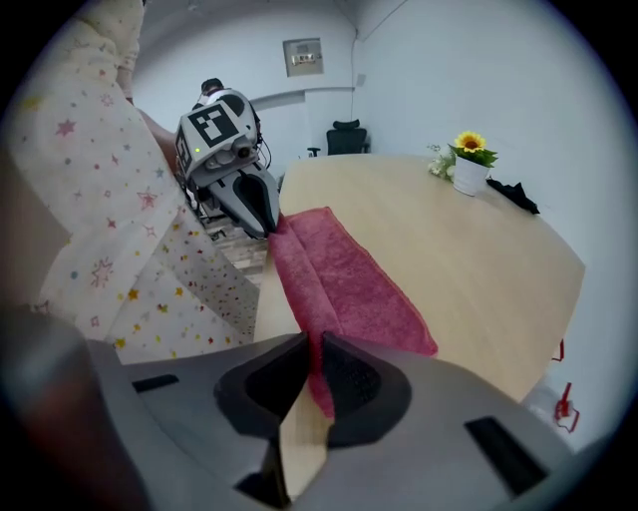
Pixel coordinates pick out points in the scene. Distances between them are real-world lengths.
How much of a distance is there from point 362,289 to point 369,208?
189 millimetres

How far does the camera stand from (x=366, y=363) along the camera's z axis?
6.1cm

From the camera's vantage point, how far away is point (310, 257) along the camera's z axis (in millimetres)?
181

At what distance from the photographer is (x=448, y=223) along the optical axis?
22.4 cm

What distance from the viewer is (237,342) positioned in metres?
0.167

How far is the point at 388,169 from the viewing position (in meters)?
0.471

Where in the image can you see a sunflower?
[470,164]

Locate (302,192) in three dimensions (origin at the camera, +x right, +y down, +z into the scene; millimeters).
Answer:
(-37, -166, 356)

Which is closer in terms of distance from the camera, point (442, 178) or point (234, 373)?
point (234, 373)

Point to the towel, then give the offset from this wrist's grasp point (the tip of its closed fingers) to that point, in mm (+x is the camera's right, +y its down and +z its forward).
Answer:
(343, 279), offset (33, -32, 46)

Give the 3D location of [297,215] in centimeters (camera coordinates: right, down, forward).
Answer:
(-3.7, -8.1, 27.0)

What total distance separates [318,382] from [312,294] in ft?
0.257

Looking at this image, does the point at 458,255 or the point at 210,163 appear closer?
the point at 210,163

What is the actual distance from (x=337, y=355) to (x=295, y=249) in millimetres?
133

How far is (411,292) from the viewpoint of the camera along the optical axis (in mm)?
143

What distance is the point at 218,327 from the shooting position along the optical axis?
5.78 inches

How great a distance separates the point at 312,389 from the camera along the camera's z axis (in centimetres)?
10.7

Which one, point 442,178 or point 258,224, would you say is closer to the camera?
point 258,224

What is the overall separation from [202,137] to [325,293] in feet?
0.748
